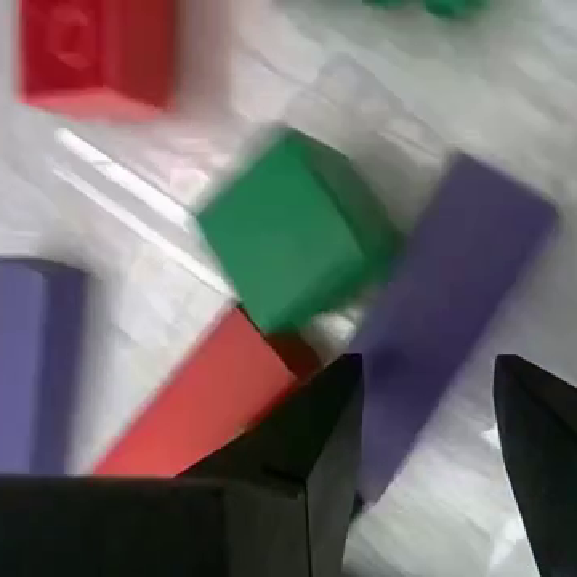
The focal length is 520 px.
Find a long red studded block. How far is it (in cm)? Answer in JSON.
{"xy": [96, 42], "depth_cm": 12.7}
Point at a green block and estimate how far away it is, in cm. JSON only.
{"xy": [295, 226], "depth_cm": 10.2}
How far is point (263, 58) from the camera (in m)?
0.135
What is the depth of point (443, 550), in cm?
12.5
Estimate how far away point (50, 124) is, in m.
0.162
